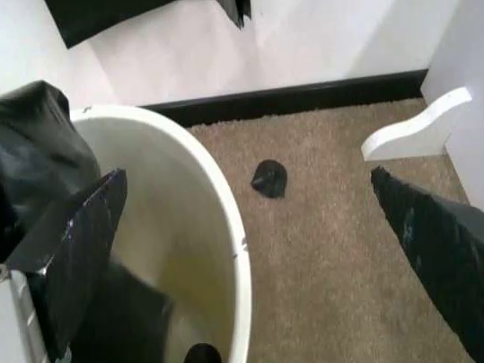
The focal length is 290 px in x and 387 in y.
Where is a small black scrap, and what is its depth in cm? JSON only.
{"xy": [269, 177], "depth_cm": 54.7}
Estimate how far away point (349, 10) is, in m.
0.469
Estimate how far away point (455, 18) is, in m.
0.477
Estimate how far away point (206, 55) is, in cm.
51.3
